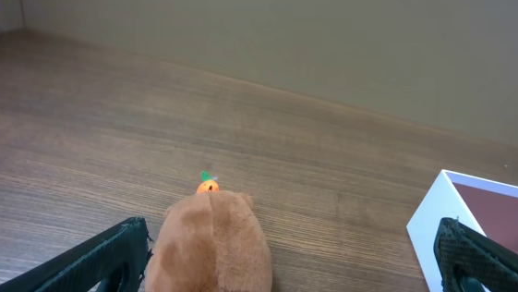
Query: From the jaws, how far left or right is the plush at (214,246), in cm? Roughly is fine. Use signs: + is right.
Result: -5
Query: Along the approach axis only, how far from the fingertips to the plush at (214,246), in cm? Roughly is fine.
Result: 7
